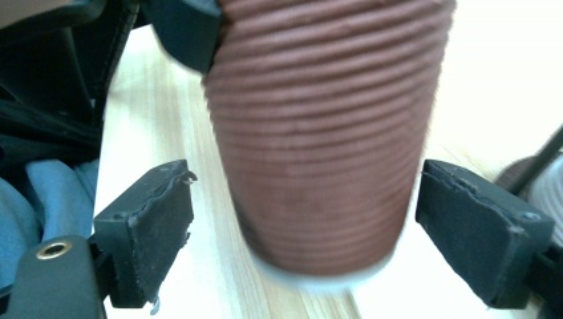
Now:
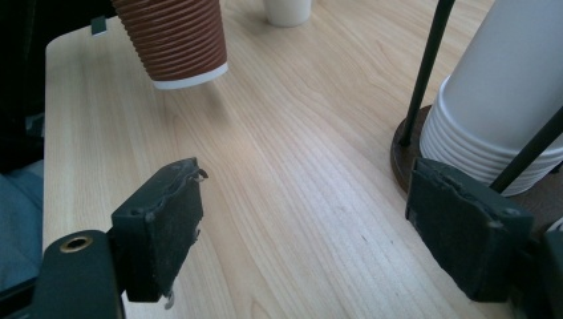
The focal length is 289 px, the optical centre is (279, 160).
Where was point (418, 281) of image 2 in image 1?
out of view
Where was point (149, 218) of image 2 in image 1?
on the gripper
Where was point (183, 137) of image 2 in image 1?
hidden
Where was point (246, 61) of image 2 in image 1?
hidden
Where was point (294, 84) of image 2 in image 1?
hidden
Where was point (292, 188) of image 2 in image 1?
hidden
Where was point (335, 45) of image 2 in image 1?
hidden
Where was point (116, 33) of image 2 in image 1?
hidden
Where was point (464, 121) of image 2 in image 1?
out of view
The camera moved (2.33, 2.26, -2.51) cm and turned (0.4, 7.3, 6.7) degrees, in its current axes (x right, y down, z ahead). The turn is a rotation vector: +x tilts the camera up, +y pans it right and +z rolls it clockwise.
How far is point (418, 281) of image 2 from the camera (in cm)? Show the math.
In image 1: out of view, so can't triangulate
Depth ~ 16.9 cm
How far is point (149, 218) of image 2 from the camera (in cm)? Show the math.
In image 1: it moves with the camera, so can't triangulate
Depth ~ 6.4 cm
